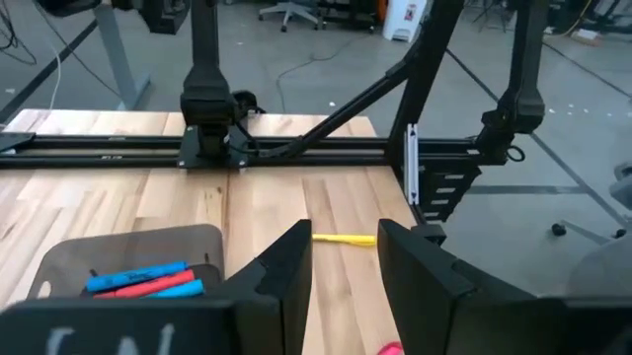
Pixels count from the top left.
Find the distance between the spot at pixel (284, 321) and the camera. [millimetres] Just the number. 62
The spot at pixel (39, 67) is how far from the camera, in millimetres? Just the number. 2318
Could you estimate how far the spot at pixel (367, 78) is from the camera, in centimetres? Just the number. 289.3
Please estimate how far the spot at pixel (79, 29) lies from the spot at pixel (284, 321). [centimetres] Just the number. 370.5
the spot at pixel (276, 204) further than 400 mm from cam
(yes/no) Yes
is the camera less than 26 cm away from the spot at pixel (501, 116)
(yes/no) No
